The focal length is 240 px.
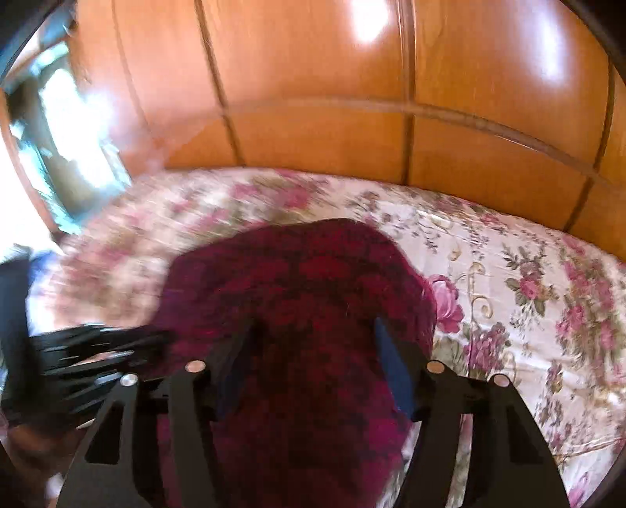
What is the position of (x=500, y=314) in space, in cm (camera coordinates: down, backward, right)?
(6.2, -20.3, 21.1)

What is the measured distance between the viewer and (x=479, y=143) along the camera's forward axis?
26.6 cm

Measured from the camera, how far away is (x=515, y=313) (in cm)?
19.8

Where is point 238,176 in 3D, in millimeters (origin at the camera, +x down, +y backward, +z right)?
(-181, -479, -161)

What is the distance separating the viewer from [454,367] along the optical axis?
186 mm

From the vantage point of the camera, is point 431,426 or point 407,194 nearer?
point 431,426

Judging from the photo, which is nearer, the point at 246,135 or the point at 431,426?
the point at 431,426

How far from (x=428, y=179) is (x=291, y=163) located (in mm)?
254

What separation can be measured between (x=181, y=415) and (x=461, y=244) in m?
0.339

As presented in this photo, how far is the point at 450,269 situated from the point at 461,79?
26.8 centimetres

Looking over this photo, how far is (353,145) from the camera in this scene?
1.176 feet

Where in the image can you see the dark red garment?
(305,281)

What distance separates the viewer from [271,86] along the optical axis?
1.023ft

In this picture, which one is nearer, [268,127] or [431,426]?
[431,426]

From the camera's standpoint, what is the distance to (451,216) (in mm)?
320

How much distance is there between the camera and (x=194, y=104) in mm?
382

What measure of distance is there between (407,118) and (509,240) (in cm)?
23.8

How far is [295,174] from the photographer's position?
445mm
